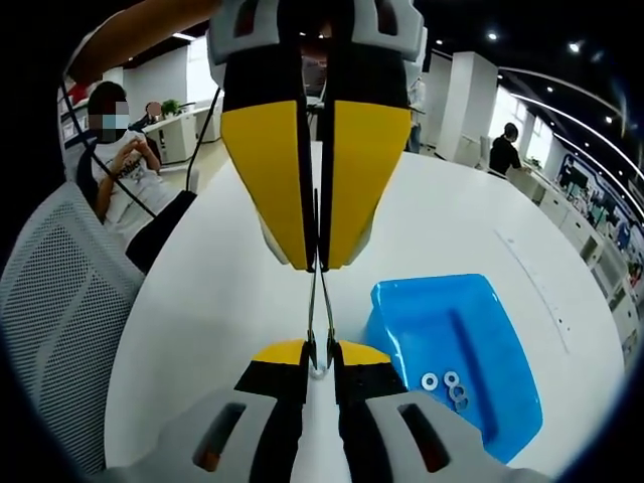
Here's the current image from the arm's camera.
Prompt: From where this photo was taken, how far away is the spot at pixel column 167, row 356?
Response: about 13 cm

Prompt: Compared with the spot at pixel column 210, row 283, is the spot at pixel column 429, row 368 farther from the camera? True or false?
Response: false

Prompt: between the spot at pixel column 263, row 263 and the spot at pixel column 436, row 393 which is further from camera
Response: the spot at pixel column 263, row 263

